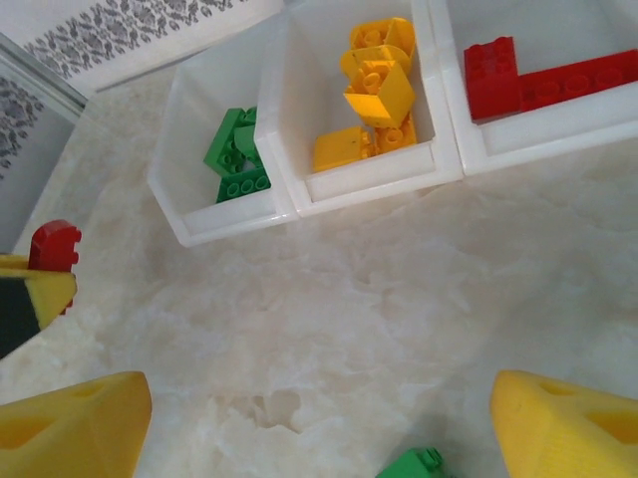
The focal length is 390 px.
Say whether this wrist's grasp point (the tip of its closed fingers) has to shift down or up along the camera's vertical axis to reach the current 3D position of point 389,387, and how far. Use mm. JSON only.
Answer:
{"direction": "down", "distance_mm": 55}

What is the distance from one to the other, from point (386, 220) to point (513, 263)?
9.3 cm

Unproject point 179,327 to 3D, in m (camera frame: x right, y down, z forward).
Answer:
(-0.125, 0.075, 0.350)

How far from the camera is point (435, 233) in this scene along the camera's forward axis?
27.2 cm

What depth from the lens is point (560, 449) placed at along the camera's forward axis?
69mm

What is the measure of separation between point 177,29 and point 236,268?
1.260ft

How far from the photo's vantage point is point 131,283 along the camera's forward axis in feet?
1.341

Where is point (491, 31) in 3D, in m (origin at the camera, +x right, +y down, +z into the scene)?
(0.141, -0.173, 0.316)

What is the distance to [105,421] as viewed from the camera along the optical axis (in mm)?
76

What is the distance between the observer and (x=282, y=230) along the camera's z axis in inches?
13.35

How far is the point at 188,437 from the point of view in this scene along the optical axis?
0.976 ft

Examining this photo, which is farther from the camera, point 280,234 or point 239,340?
point 280,234

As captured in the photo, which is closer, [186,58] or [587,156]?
[587,156]

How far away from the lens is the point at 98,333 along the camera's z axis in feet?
1.315

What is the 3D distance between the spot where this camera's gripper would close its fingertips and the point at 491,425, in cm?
16.2

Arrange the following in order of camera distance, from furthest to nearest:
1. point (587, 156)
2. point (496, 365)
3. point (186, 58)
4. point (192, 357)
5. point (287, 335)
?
point (186, 58)
point (192, 357)
point (287, 335)
point (587, 156)
point (496, 365)

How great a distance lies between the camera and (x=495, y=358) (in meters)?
0.223

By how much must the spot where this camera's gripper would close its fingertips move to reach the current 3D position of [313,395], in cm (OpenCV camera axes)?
(-0.4, 6.8, 17.1)

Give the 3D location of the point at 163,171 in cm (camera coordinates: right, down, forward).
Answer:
(-13.5, -6.2, 34.1)

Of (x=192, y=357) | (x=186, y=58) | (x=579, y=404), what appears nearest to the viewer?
(x=579, y=404)

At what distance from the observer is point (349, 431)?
24.4 cm

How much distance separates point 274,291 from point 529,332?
18.3cm

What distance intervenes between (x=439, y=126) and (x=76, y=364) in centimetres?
40.7

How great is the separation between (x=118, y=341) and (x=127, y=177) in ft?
0.734

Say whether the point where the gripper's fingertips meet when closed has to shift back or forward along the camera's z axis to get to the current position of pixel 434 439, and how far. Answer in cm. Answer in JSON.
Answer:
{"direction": "forward", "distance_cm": 12.7}

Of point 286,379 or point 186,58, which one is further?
point 186,58

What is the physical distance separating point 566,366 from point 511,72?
0.181 m
